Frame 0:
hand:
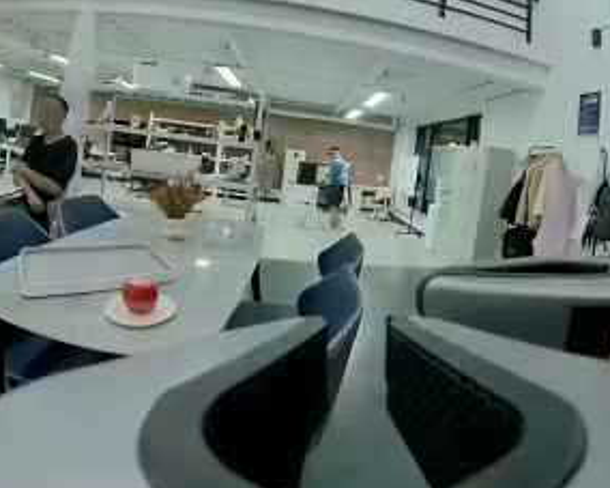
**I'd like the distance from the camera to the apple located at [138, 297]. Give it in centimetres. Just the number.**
68

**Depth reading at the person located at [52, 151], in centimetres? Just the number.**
181

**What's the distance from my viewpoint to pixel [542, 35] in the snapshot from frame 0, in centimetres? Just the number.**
281

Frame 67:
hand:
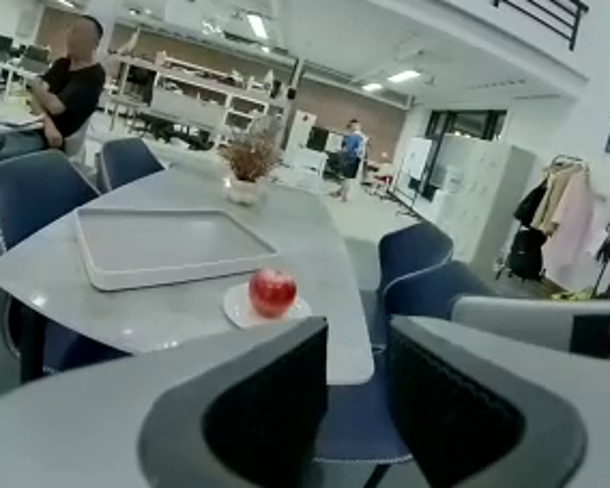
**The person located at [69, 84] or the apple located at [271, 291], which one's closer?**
apple

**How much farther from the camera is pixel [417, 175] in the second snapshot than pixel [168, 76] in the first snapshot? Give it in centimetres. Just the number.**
250

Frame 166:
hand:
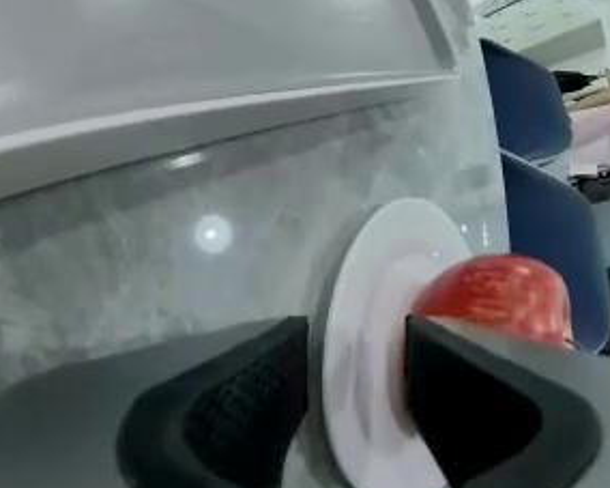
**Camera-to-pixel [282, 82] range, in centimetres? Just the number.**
12

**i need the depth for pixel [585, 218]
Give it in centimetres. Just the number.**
45

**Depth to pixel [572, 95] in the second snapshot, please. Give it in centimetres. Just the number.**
282

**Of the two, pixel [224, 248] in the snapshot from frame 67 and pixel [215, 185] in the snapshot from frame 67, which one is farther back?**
pixel [215, 185] in the snapshot from frame 67

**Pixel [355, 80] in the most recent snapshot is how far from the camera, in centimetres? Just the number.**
15

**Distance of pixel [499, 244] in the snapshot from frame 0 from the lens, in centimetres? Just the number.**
388

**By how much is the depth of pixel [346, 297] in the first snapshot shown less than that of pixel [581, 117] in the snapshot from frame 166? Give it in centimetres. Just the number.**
126

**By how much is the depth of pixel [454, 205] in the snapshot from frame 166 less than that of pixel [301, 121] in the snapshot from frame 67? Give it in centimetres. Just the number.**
537

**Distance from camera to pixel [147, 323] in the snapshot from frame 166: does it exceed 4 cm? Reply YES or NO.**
YES

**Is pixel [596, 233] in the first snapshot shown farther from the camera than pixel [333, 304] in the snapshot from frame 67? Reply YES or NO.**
YES

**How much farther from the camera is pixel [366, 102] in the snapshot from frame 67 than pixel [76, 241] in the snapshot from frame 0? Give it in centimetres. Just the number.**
435

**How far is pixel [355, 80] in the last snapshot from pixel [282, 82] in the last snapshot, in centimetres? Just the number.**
5

